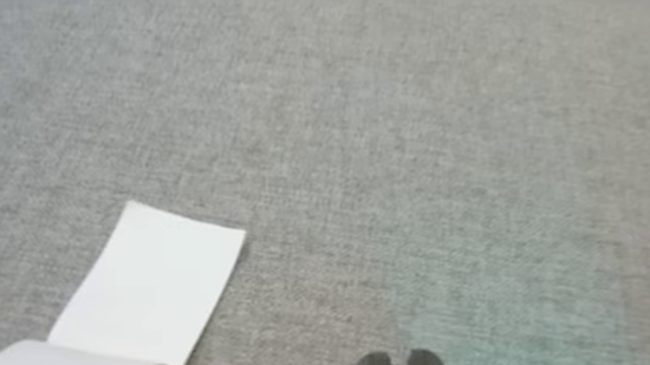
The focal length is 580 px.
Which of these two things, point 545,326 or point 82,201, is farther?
point 82,201

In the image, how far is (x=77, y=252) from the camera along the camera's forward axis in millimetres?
120

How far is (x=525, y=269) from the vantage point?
4.62 inches

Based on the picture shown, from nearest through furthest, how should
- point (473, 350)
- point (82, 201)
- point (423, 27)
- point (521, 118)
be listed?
point (473, 350)
point (82, 201)
point (521, 118)
point (423, 27)

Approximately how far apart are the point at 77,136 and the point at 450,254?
0.088 meters

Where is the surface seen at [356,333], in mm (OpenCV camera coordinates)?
(6, 28, 108)

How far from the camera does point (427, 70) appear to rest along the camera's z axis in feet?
0.531

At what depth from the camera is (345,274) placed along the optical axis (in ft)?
0.383

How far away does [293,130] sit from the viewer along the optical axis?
5.70 inches

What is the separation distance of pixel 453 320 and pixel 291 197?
4.4 cm

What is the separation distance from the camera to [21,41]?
16.7cm

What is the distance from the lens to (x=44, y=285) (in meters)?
0.115

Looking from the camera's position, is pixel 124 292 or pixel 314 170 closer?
pixel 124 292

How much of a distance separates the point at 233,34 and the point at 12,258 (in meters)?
0.083

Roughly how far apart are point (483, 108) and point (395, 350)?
73 mm

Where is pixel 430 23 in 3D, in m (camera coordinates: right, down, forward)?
(0.031, -0.045, 0.179)

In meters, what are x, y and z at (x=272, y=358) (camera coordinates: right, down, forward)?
(-0.010, 0.032, 0.105)

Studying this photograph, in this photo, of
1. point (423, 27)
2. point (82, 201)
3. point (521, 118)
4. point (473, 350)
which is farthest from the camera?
point (423, 27)

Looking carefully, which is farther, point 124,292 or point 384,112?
point 384,112

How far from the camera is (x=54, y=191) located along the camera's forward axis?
0.131 m

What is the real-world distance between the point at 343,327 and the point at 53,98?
0.298ft

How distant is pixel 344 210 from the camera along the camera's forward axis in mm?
128

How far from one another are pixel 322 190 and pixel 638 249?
7.1 cm
